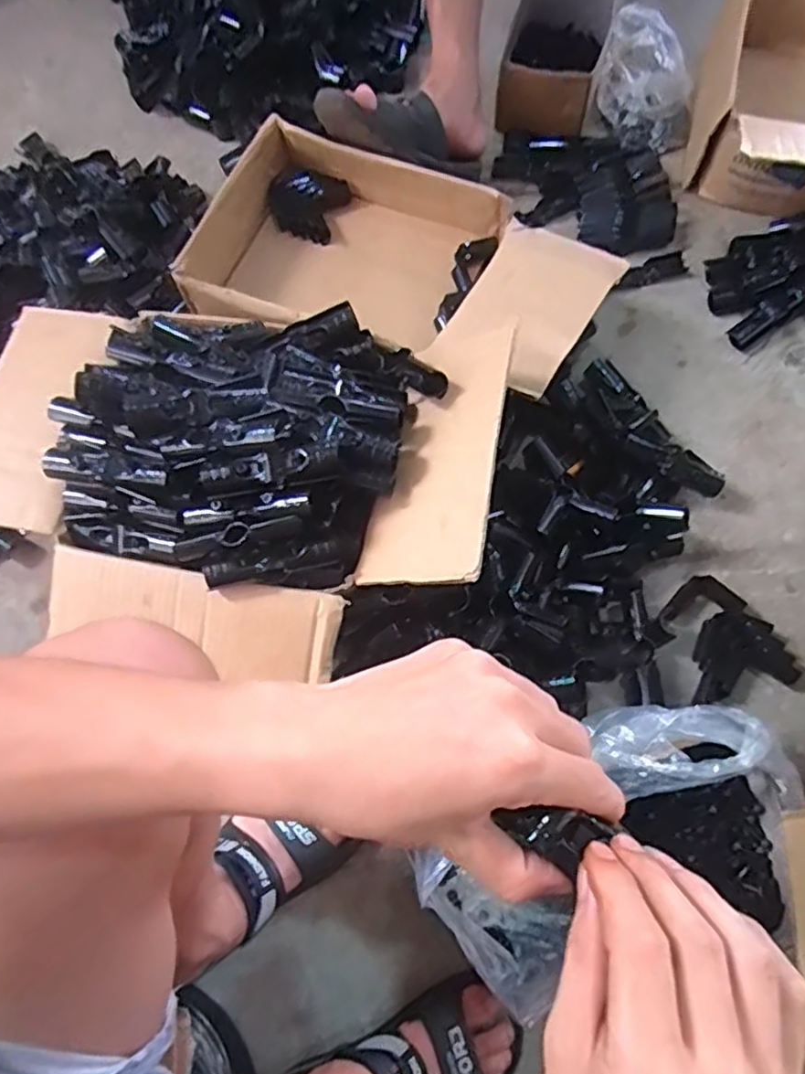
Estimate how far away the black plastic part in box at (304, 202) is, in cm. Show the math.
Opposite edges: (273, 177), (350, 204)
Actual size ~ 11.0 cm
Apparent size = sqrt((350 - 273)**2 + (204 - 177)**2) = 82 px
Focal length ~ 680 px
Distance = focal length * actual size / apparent size = 680 * 11.0 / 82 = 91.2 cm
